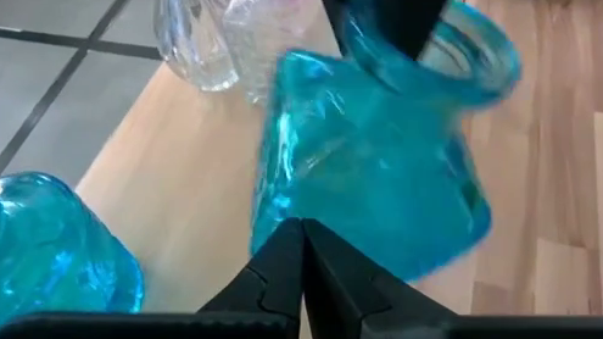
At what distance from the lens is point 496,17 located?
0.48m

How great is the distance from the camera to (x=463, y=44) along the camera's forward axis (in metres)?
0.12

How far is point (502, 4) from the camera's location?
19.19 inches

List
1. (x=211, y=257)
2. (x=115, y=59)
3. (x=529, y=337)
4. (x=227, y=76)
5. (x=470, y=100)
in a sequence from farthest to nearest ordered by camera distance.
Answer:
1. (x=115, y=59)
2. (x=227, y=76)
3. (x=211, y=257)
4. (x=470, y=100)
5. (x=529, y=337)

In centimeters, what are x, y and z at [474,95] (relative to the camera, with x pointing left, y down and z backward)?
(-4.8, -2.1, -11.4)

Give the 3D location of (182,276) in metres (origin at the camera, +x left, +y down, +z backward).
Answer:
(0.064, 0.057, -0.207)

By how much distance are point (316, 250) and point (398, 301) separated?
0.02 metres

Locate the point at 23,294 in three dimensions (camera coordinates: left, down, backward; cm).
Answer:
(9.7, 4.4, -13.0)

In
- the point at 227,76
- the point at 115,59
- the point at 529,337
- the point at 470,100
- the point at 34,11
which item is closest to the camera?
the point at 529,337

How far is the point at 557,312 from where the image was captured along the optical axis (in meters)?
0.32

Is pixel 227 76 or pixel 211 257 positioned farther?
pixel 227 76

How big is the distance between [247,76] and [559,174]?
30.3 centimetres

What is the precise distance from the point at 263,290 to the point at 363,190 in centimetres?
6.1

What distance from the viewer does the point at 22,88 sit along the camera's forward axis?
1.75 m

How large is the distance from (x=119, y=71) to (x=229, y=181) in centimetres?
175.5

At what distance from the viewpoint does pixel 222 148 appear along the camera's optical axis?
0.25 metres

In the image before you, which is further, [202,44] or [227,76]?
[227,76]

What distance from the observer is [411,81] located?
0.365ft

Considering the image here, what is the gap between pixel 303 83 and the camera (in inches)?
4.75

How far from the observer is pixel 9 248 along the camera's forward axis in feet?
0.43

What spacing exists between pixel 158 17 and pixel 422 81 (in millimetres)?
173

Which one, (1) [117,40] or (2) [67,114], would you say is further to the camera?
(1) [117,40]

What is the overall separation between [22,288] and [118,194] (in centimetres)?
11.1
